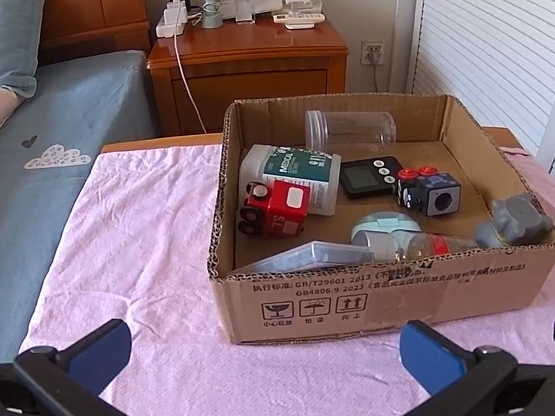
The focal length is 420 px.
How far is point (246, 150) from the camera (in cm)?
45.6
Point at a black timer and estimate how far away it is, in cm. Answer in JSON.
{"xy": [370, 176], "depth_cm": 39.5}
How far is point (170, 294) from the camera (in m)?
0.332
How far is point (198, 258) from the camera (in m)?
0.360
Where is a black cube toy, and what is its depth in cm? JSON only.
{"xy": [435, 194], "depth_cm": 33.5}
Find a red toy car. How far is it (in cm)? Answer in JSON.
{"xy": [275, 209], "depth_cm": 30.4}
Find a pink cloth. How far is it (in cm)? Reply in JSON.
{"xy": [126, 262], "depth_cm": 35.9}
